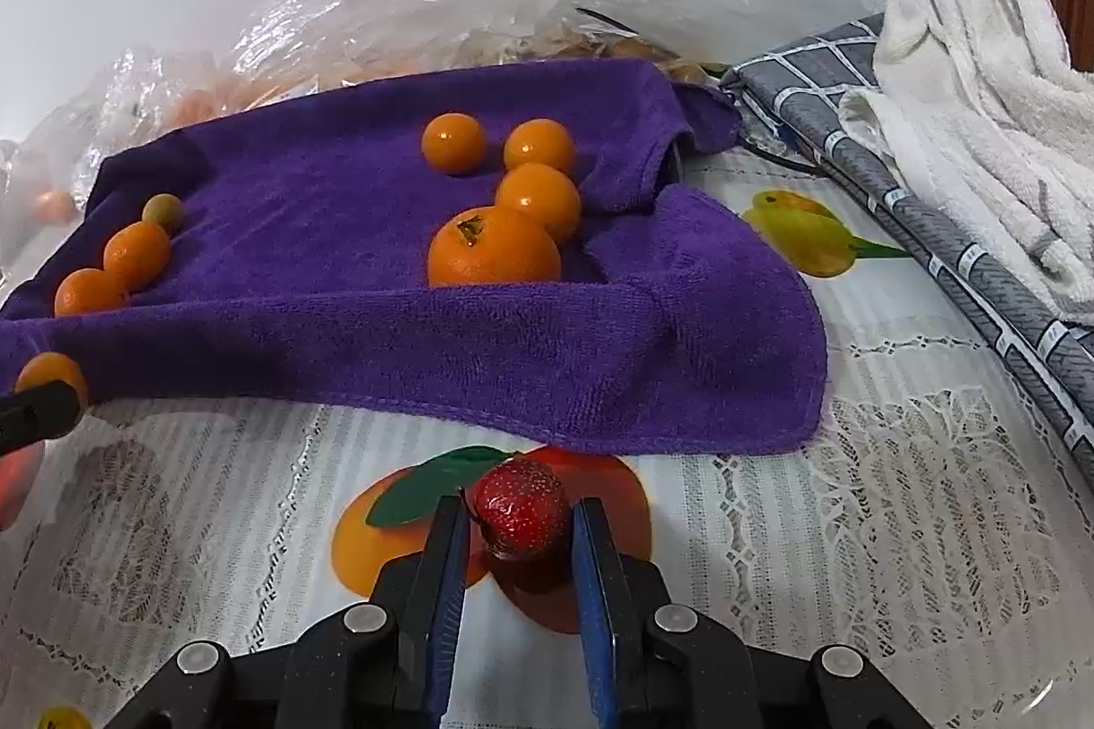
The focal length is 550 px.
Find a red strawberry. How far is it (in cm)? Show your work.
Pixel: (516, 501)
Endpoints: (502, 462), (542, 558)
Size in the image = sqrt((542 - 502)**2 + (558 - 462)**2) = 104 px
Real size ~ 2.3 cm
Depth = focal length * real size / size in the image = 550 * 2.3 / 104 = 12.2 cm
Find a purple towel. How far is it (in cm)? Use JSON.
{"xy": [675, 335], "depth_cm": 13.3}
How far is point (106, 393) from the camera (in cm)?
18.7
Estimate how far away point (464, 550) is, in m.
0.104
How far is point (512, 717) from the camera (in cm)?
10.4
